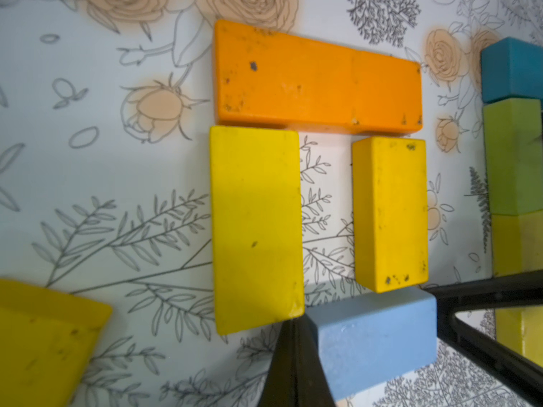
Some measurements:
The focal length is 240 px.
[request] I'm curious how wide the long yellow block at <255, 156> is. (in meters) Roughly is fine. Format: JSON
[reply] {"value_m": 0.03}
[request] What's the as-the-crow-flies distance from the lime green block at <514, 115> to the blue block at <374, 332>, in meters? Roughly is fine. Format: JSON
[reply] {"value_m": 0.13}
